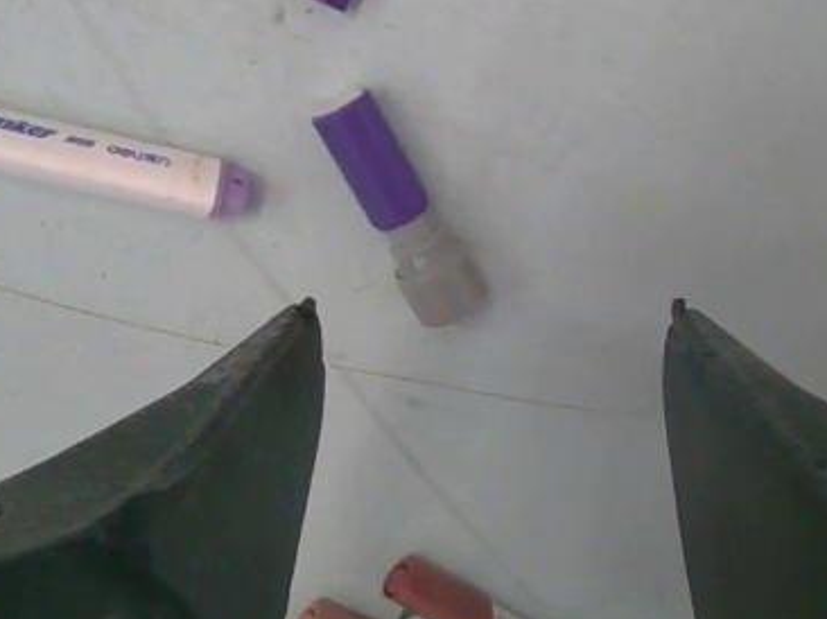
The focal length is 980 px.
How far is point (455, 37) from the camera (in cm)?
22.3
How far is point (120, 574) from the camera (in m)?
0.071
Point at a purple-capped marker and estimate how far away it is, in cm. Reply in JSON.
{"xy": [441, 281], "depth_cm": 22.1}
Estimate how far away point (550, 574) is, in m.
0.271
